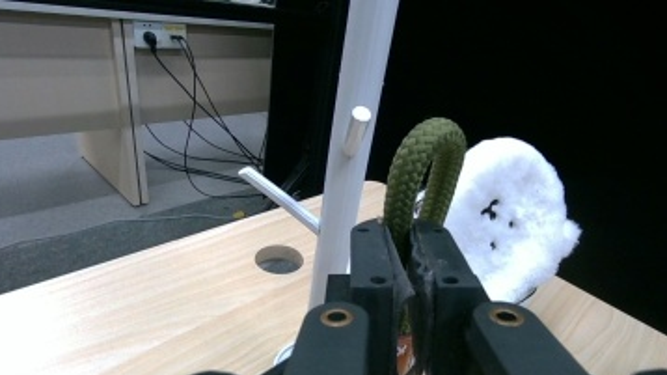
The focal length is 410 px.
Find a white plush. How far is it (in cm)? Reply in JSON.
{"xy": [515, 236], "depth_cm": 33.3}
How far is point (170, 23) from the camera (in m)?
1.337
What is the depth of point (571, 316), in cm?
42.4
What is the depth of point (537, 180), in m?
0.334
